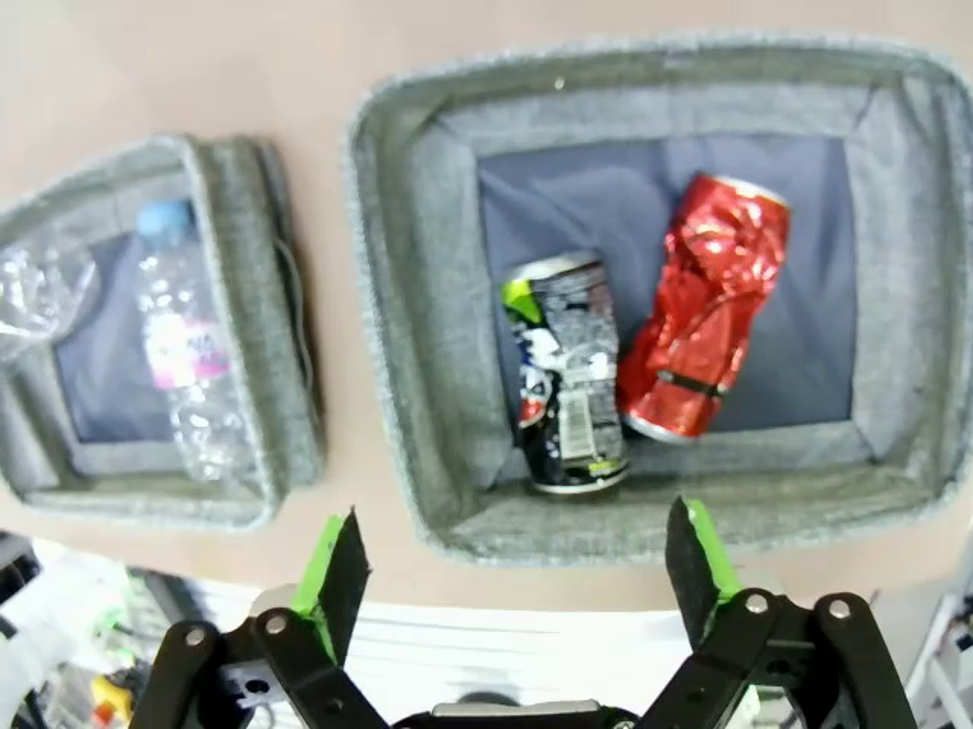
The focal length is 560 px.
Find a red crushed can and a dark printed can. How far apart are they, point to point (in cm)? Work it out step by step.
Red crushed can: at (703, 309), depth: about 24.2 cm
Dark printed can: at (566, 372), depth: about 25.2 cm
Difference in the image plane: about 6.9 cm
Depth difference = 25.2 - 24.2 = 1.0 cm
Total distance = sqrt(difference in the image plane^2 + depth difference^2) = sqrt(6.9^2 + 1.0^2) = 7.0 cm
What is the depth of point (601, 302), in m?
0.25
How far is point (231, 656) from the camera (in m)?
0.09
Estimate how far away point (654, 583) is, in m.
0.33
